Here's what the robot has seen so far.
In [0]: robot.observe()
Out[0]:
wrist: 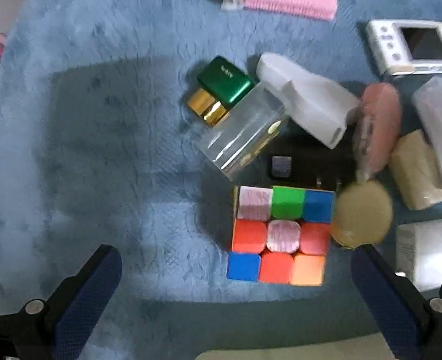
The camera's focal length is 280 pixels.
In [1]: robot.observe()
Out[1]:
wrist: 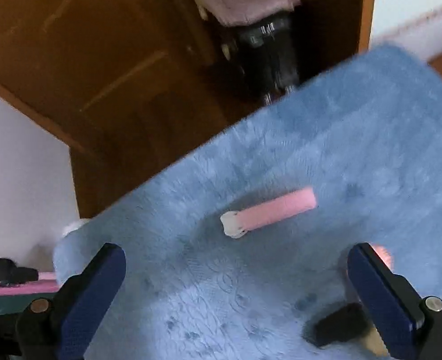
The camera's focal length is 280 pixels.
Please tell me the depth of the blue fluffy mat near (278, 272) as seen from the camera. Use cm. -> 27.9 cm
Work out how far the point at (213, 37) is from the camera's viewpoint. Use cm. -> 113.1 cm
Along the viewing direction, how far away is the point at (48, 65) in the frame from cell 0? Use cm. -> 22.9 cm
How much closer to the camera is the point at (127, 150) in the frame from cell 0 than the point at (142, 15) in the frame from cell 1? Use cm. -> 71.2 cm
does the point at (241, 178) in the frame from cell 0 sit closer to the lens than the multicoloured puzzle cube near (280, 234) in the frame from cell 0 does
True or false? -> false
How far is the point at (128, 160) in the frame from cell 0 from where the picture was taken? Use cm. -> 20.9 cm
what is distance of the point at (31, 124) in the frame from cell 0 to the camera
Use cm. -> 22.4 cm
